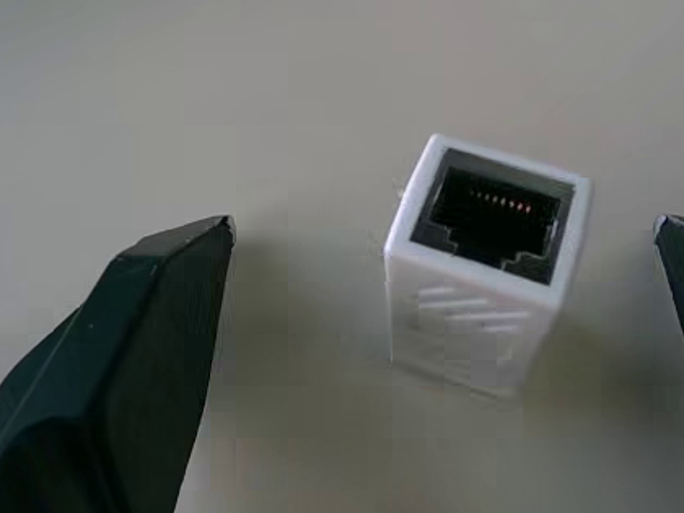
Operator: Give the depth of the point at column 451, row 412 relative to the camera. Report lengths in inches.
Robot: 3.7 in
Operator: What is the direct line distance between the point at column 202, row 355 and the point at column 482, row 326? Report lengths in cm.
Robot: 3.7 cm
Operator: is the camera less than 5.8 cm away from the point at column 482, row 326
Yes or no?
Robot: No
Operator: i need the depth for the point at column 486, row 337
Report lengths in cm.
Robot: 8.7 cm
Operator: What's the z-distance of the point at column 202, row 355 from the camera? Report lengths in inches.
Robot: 3.4 in
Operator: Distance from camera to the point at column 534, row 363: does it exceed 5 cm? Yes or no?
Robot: Yes
